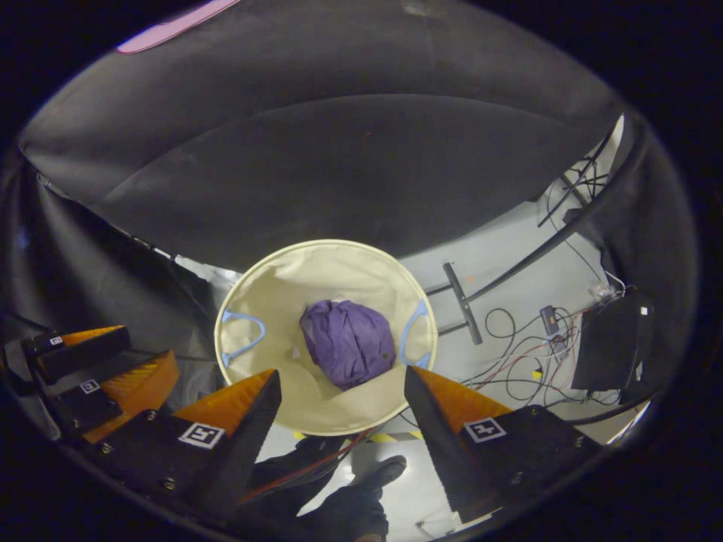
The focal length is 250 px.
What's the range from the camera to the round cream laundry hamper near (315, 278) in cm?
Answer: 53.8 cm
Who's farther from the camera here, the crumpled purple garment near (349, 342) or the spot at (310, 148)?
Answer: the crumpled purple garment near (349, 342)
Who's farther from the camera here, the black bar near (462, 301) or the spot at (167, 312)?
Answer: the black bar near (462, 301)
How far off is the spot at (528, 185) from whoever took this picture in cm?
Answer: 53.3 cm
